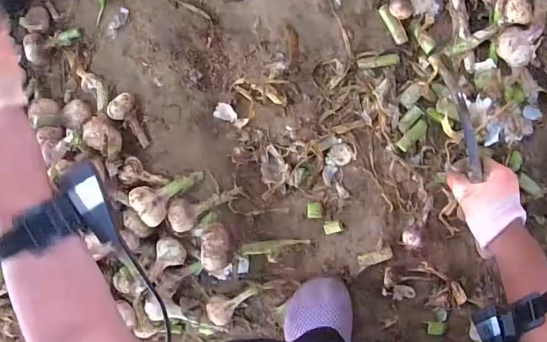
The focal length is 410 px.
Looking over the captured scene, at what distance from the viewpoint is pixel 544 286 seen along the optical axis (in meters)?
0.329

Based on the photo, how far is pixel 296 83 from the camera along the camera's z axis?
1.625 feet

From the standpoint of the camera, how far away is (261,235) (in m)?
0.556

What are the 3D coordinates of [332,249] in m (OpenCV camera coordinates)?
(0.079, 0.106, 0.535)

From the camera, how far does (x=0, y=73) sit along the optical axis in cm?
27.0

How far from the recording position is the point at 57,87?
594 mm

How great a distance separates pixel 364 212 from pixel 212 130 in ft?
0.750

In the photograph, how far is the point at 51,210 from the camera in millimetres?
291

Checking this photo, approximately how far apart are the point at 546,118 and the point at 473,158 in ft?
0.397

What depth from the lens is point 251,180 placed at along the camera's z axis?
545mm

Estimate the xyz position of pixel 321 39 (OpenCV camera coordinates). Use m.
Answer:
(0.061, -0.159, 0.479)

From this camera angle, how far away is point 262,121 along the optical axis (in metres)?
0.520

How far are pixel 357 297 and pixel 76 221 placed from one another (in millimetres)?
382

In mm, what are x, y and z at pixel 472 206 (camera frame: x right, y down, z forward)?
(220, 46, 412)

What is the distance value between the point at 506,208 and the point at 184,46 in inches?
17.87

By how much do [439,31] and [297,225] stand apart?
30.7 cm

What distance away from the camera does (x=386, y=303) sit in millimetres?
534

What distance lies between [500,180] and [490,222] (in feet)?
0.158
